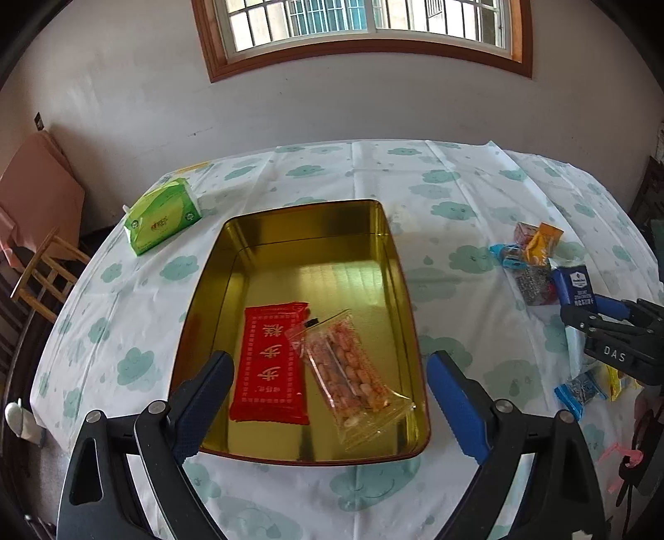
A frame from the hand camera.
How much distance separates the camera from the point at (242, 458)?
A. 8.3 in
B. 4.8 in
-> B. 4.8 in
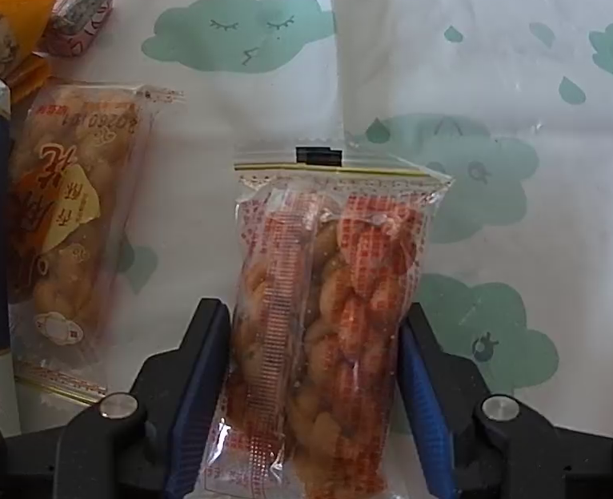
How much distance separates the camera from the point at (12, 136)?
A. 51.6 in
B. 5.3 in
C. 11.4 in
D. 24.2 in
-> B. 5.3 in
